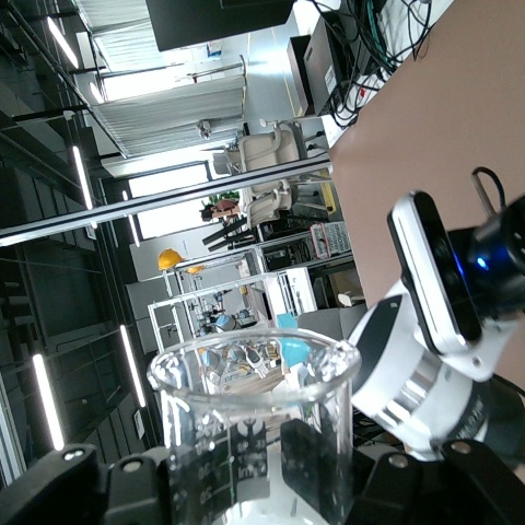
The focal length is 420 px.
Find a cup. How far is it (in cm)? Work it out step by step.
Position in the image: (257, 429)
Edge pixels: (164, 427), (350, 427)
Span in pixels = 350 − 164 = 186 px
Actual span ≈ 4.7 cm
Depth = focal length × actual span ÷ span in pixels = 420 × 4.7 ÷ 186 = 10.6 cm
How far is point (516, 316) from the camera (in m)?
0.250
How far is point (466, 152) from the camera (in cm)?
70.5
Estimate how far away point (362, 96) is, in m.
1.037
